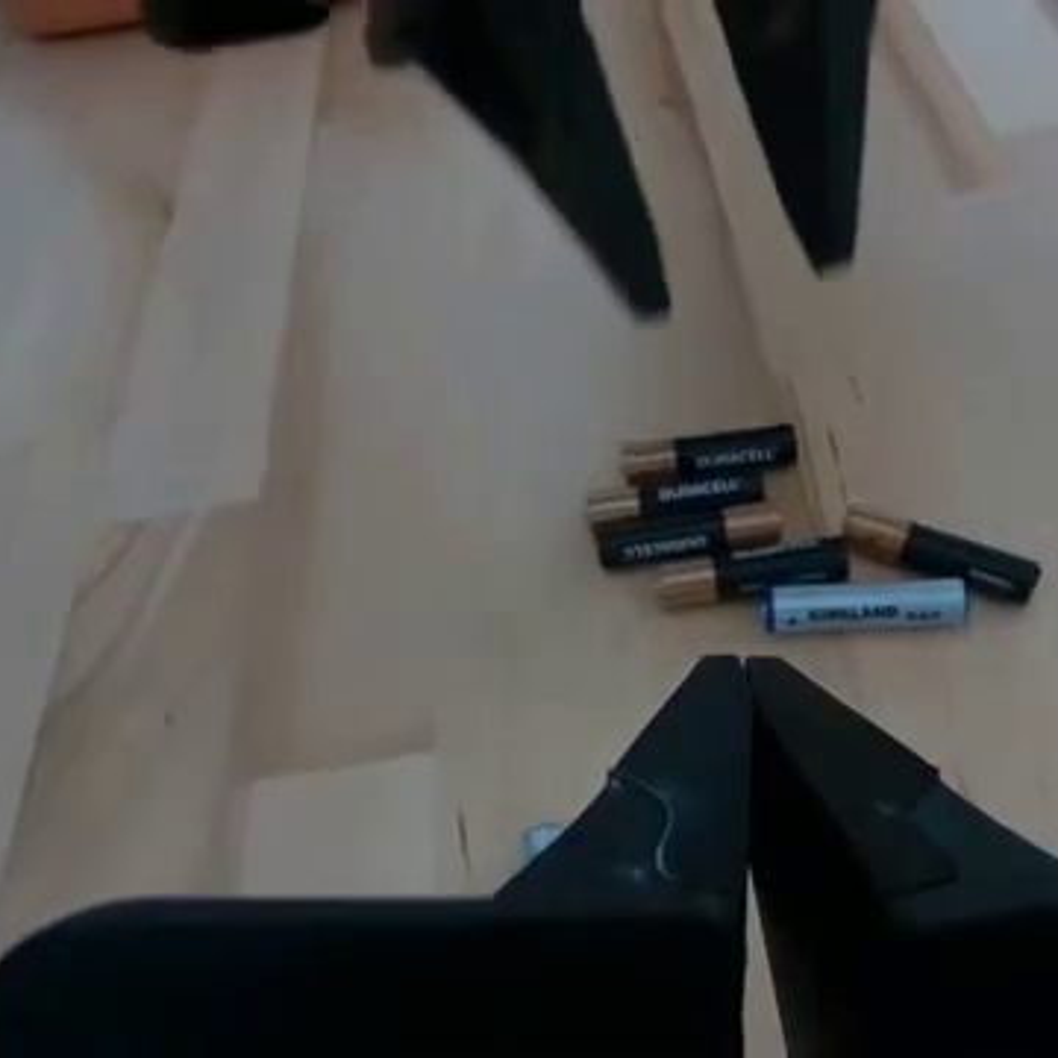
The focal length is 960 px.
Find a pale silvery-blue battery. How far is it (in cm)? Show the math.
Location: (912, 603)
Endpoints: (764, 611), (967, 603)
Size in the image = √((967 - 764)² + (611 - 603)²) = 203 px
Real size ≈ 4.3 cm
Depth = focal length · real size / size in the image = 960 · 4.3 / 203 = 20.3 cm
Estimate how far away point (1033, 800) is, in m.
0.19
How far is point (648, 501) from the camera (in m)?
0.23
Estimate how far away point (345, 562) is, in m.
0.24
